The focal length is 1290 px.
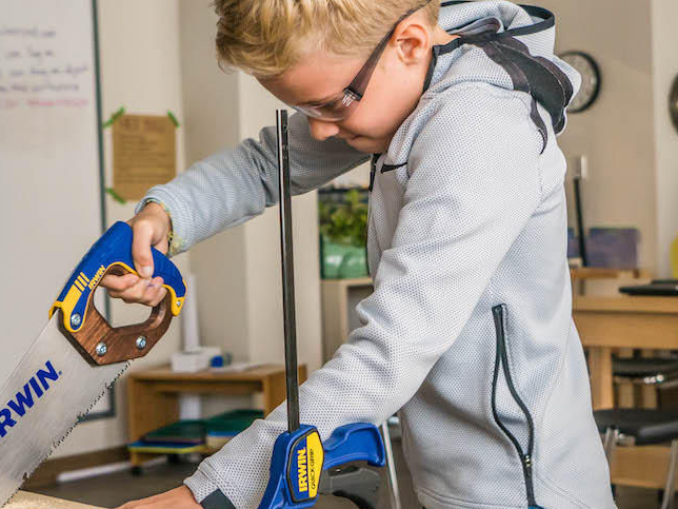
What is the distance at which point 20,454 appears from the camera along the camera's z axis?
4.85 feet

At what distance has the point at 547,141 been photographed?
129 centimetres

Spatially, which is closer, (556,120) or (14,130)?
(556,120)

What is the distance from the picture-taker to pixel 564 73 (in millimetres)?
1357

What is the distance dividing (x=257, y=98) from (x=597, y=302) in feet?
7.98

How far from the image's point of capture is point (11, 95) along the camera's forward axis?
18.2 feet

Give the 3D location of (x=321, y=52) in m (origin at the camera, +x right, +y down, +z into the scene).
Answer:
(-0.02, -0.19, 1.22)

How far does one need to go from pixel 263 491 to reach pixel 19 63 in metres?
4.66

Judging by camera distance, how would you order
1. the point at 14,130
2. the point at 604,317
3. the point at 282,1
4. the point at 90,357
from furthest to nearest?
the point at 14,130 → the point at 604,317 → the point at 90,357 → the point at 282,1

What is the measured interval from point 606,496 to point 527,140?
1.43ft

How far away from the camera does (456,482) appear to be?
1.35 meters

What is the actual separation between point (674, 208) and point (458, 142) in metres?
6.41

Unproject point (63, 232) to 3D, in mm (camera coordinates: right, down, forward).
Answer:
(-1227, -98, 5753)

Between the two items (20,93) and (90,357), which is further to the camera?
(20,93)

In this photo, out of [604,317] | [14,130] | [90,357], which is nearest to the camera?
[90,357]

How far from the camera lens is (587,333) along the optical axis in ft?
13.8

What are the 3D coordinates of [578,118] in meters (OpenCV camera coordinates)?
(1.39, -0.79, 7.53)

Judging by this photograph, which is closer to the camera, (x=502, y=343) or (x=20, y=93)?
(x=502, y=343)

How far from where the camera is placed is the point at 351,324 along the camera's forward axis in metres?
6.48

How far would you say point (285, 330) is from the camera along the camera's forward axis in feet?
4.36

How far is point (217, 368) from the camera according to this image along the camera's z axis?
19.3 feet

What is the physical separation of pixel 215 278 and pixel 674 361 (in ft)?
7.17

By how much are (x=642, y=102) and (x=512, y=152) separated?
6260mm
